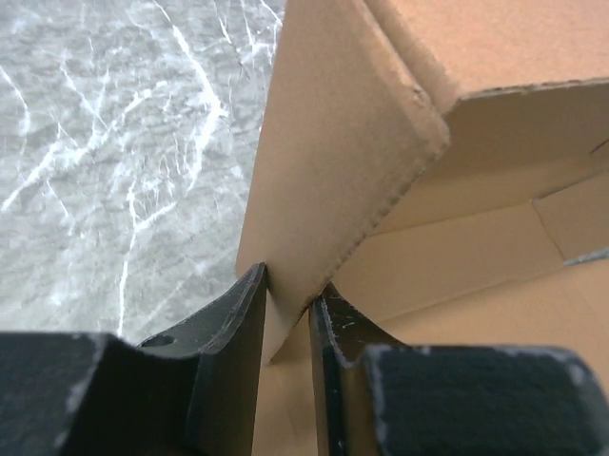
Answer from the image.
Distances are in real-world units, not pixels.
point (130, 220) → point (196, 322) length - 0.16 m
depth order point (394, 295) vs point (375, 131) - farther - point (394, 295)
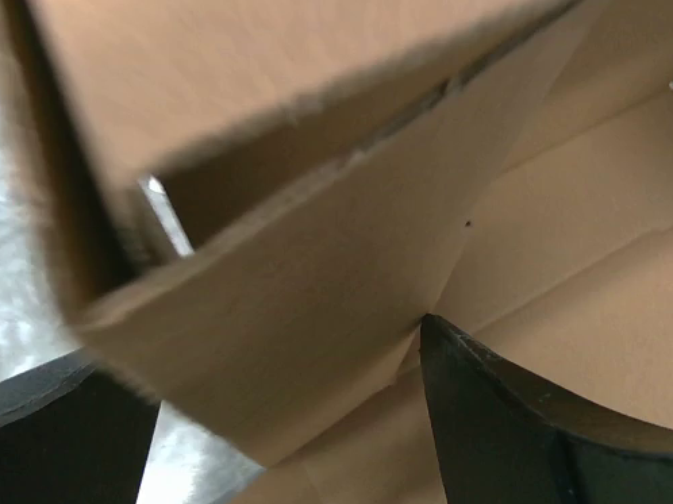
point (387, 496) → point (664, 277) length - 0.15 m
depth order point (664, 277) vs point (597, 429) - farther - point (664, 277)
